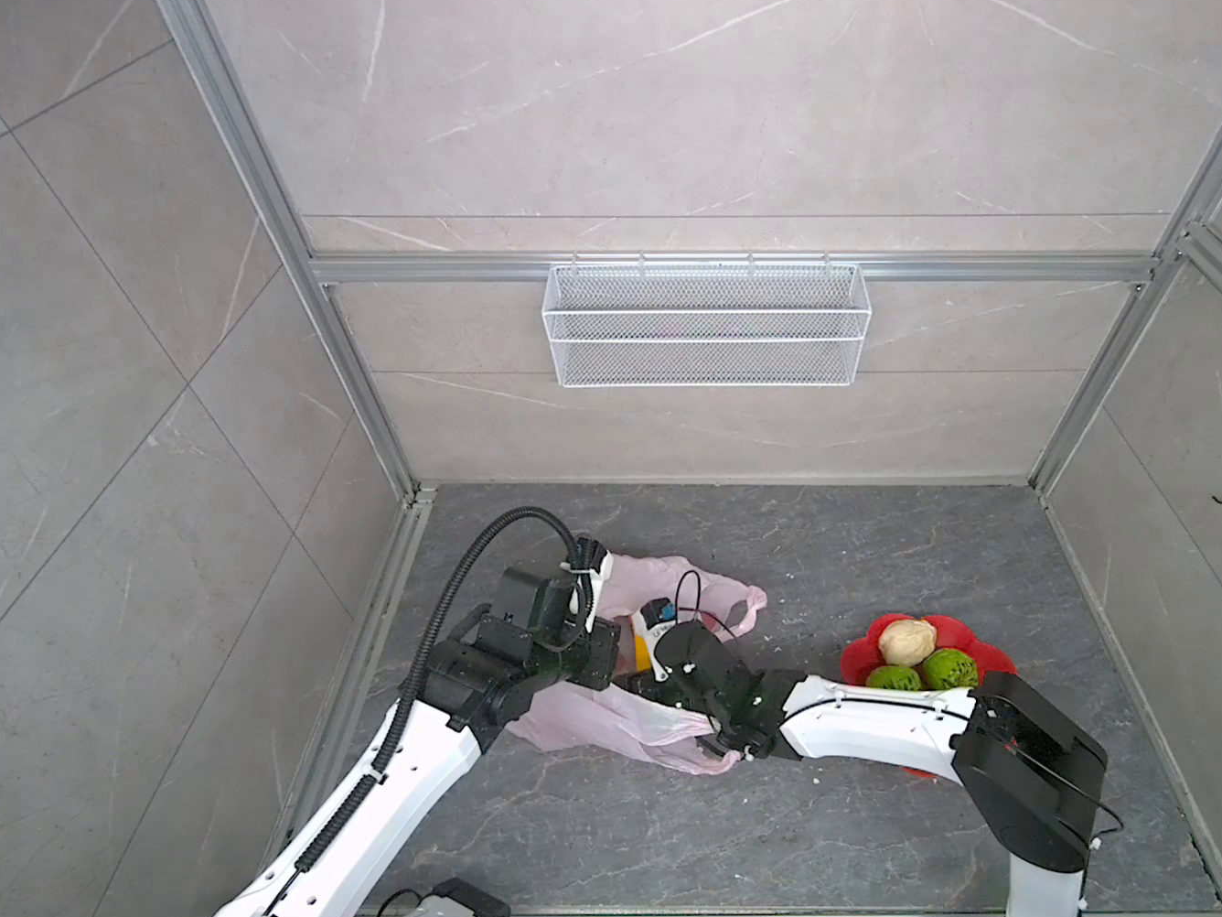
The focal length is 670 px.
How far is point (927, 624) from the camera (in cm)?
95.8
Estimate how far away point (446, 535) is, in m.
1.161
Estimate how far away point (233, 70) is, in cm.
76.5
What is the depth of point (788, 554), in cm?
113.5
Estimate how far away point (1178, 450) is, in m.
0.939
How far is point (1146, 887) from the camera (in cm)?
80.9
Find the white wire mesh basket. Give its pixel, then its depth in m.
(595, 337), 0.955 m
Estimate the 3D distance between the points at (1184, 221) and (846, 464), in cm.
58.5
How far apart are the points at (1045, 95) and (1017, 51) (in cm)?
6.7
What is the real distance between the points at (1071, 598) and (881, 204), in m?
0.678
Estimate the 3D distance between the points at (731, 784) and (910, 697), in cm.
40.2
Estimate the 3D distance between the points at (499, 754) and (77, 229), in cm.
71.5
